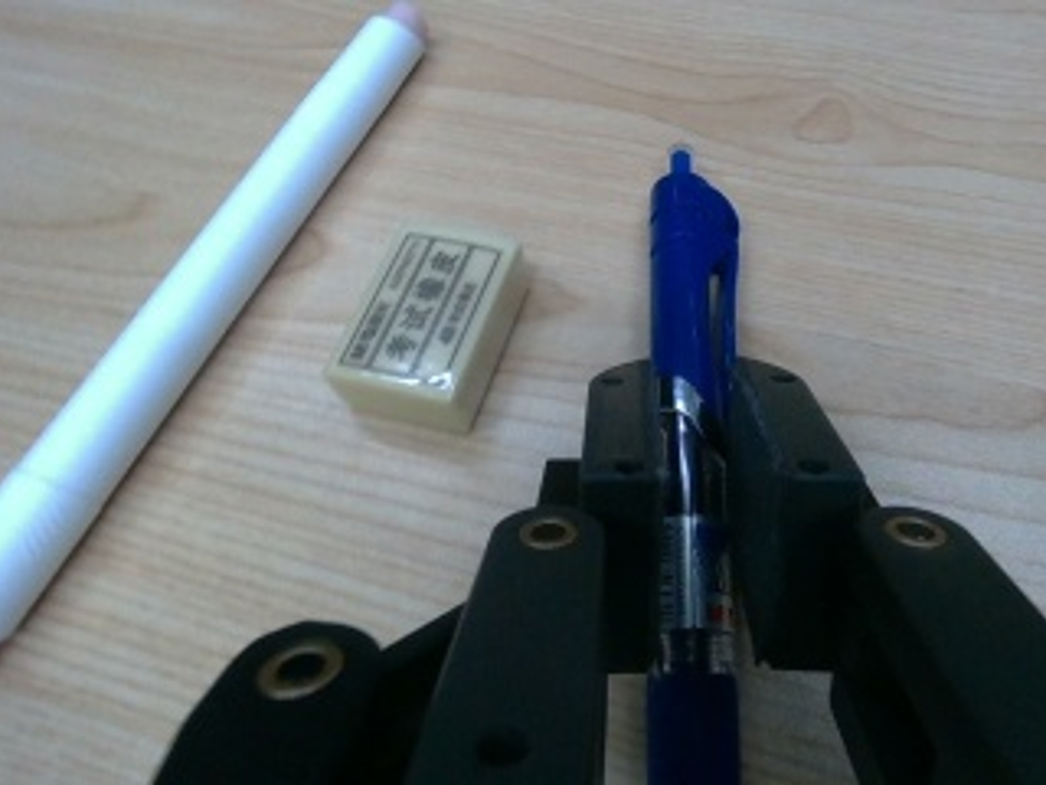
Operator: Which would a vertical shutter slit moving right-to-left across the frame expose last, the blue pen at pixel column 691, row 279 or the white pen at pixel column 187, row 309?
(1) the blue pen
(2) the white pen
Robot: (2) the white pen
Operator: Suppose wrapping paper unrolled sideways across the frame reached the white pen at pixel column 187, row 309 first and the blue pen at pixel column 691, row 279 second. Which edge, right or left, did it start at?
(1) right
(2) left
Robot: (2) left
